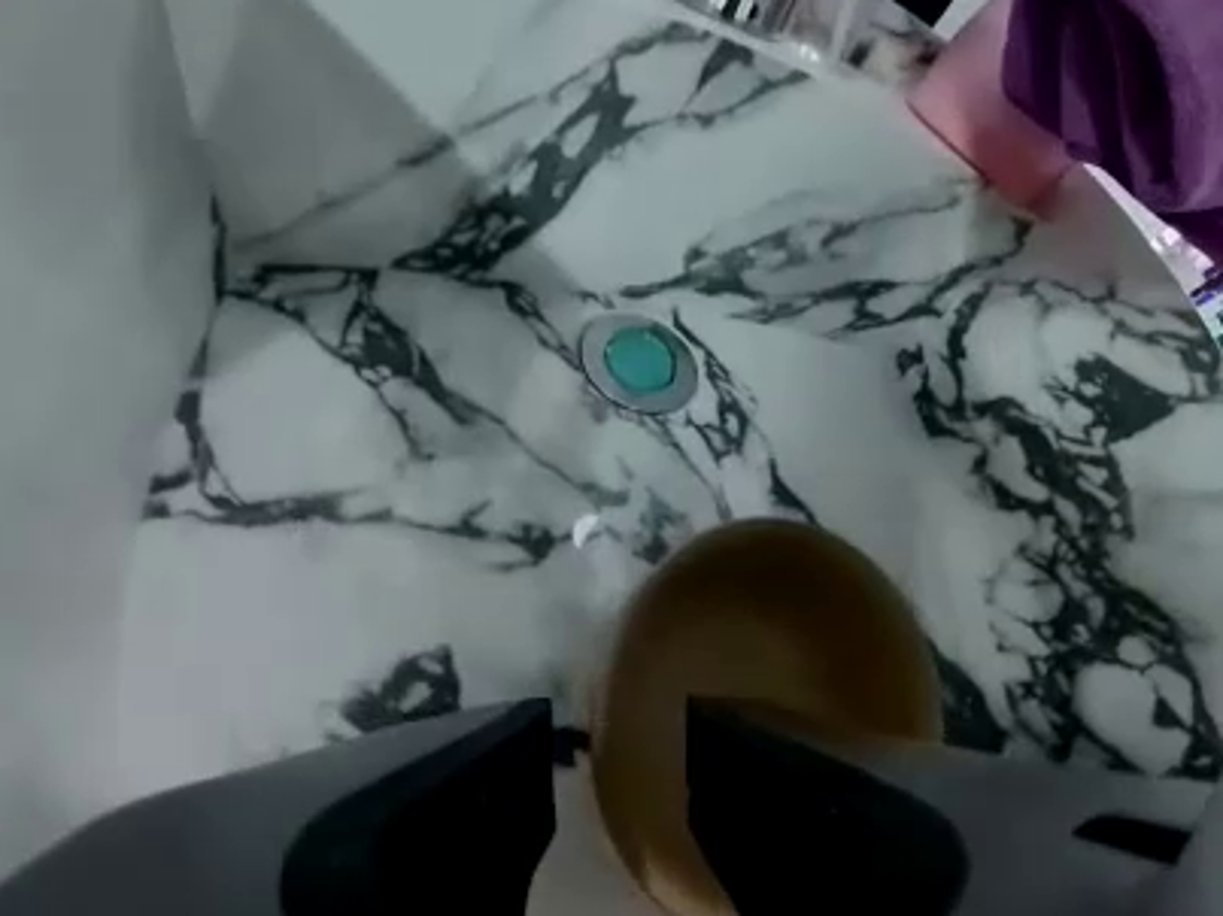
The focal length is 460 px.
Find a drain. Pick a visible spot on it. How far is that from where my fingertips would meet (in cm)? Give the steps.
Where the fingertips would meet: pixel (648, 689), depth ≈ 11.0 cm
Drain: pixel (638, 362), depth ≈ 20.9 cm
Ahead = object depth − fingertip depth = 20.9 − 11.0 = 9.9 cm
Right of the fingertips ≈ 0.2 cm
Down from the fingertips ≈ -10.8 cm
Total distance = √(ahead² + right² + down²) = √(9.9² + 0.2² + (-10.8)²) = 14.7 cm
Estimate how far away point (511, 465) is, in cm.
16.7
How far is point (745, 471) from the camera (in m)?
0.201
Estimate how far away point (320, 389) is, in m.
0.156
